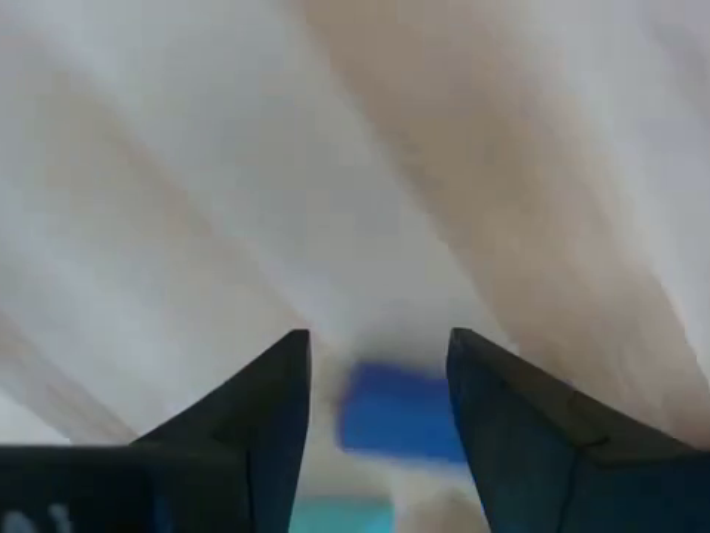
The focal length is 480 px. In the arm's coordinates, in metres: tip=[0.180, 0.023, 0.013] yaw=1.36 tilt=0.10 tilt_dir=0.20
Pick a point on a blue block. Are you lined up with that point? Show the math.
Blue block: pixel (397, 419)
Spot straight below the gripper: (368, 286)
Error right in the picture ≈ 0.010 m
Error up in the picture ≈ -0.047 m
Picture right, in the arm's axes = (cos(yaw), sin(yaw)) = (cos(1.36), sin(1.36)) = (0.209, 0.978)
Picture up, in the arm's axes = (-sin(yaw), cos(yaw)) = (-0.978, 0.209)
Move = error right × picture right + error up × picture up = 0.010 × (0.209, 0.978) + (-0.047) × (-0.978, 0.209) = (0.048, 0.000) m
Goal = tip + move = (0.180, 0.023) + (0.048, 0.000) = (0.228, 0.023) m
Length of the move = √(0.048² + 0.000²) = 0.048 m
Lined up (within 0.02 m)? 0.048 ≥ 0.02, so no
